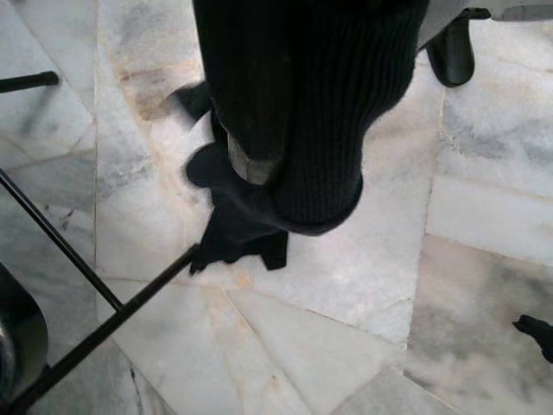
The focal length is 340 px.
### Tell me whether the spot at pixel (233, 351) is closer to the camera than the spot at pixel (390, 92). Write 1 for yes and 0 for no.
0

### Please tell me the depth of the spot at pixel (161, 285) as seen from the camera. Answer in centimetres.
About 56.8cm.

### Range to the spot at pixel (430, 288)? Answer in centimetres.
About 64.9cm.

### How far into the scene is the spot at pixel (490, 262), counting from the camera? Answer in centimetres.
About 63.8cm.

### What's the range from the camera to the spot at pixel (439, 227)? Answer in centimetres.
About 63.5cm.

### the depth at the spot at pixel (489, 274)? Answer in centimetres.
About 64.1cm.

